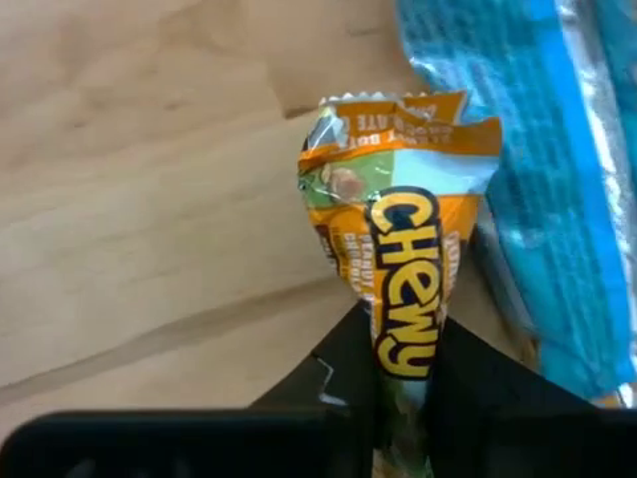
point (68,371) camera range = 5 inches
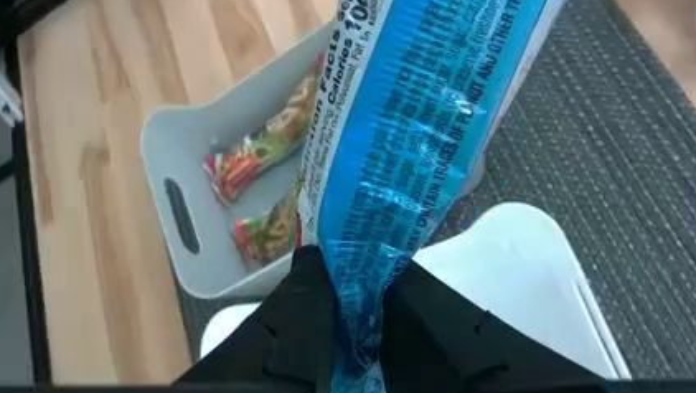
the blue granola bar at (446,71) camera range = 3 inches
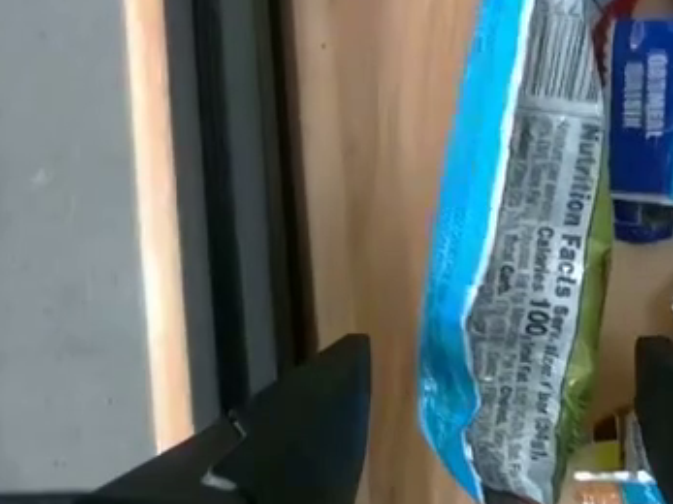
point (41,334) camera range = 48 inches
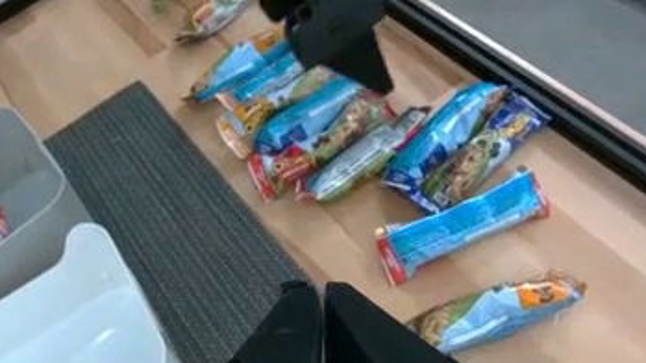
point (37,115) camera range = 24 inches
